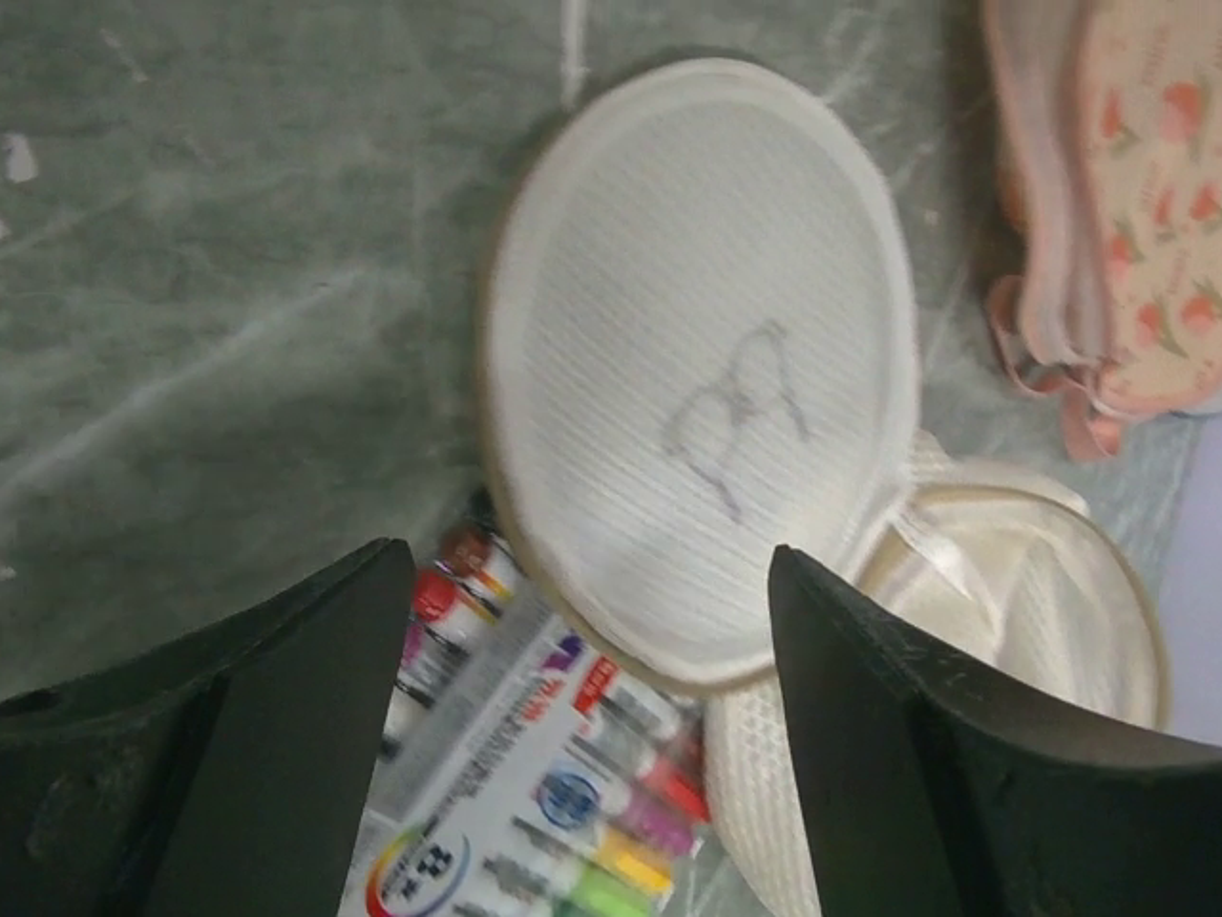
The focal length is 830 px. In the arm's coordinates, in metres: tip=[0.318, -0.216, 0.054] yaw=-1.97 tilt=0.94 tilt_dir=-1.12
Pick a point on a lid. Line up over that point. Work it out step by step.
Lid: at (699, 342)
Spot straight below the gripper: (515, 530)
Error right in the picture ≈ 0.070 m
Error up in the picture ≈ 0.033 m
Picture right, in the arm's axes = (cos(yaw), sin(yaw)) = (cos(-1.97), sin(-1.97)) = (-0.389, -0.921)
Picture up, in the arm's axes = (-sin(yaw), cos(yaw)) = (0.921, -0.389)
Move = error right × picture right + error up × picture up = 0.070 × (-0.389, -0.921) + 0.033 × (0.921, -0.389) = (0.003, -0.077) m
Target = tip + move = (0.318, -0.216) + (0.003, -0.077) = (0.321, -0.293) m
Length of the move = √(0.003² + (-0.077)²) = 0.077 m
Lined up to begin with (within 0.02 m)? 0.077 ≥ 0.02, so no
